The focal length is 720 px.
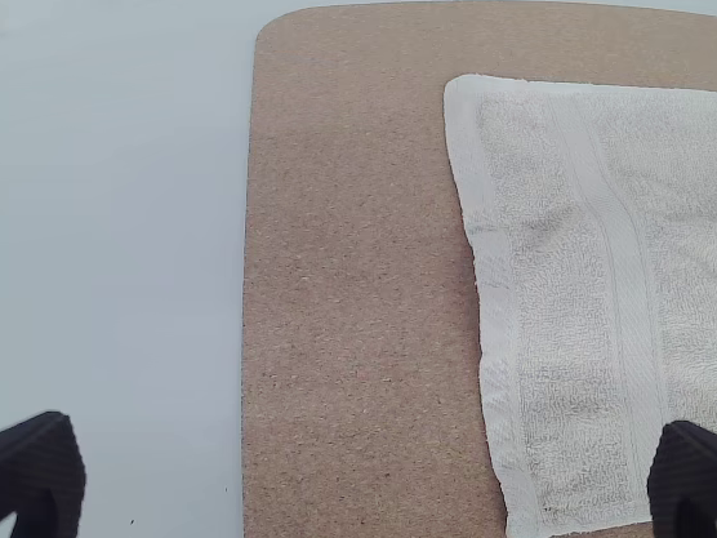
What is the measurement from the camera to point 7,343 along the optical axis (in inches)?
12.69

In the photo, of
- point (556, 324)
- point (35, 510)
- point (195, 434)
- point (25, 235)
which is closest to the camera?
point (35, 510)

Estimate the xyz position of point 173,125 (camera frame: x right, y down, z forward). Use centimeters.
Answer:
(-10.8, -8.4, 39.7)

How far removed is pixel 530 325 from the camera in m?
0.317

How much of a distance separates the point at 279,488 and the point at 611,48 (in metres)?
0.345

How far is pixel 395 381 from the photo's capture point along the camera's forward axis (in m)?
0.305

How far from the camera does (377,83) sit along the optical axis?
408 millimetres

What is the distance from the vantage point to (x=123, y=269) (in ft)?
1.128

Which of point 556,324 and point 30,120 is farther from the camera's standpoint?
point 30,120

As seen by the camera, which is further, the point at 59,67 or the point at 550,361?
the point at 59,67

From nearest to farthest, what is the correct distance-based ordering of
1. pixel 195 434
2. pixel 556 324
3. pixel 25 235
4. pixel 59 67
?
pixel 195 434, pixel 556 324, pixel 25 235, pixel 59 67

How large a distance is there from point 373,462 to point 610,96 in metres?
0.265

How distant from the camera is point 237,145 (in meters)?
0.386

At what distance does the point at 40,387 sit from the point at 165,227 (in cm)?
10.7

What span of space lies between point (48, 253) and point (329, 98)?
0.598 ft

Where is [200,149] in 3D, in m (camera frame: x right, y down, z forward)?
(-0.088, -0.067, 0.386)

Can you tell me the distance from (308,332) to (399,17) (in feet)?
0.777

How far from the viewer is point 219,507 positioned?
276 millimetres

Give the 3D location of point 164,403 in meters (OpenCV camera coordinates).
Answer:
(-0.087, 0.059, 0.303)

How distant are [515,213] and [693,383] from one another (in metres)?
0.125

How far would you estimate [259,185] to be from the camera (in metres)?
0.368

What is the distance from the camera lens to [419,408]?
0.298m

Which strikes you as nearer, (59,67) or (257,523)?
(257,523)
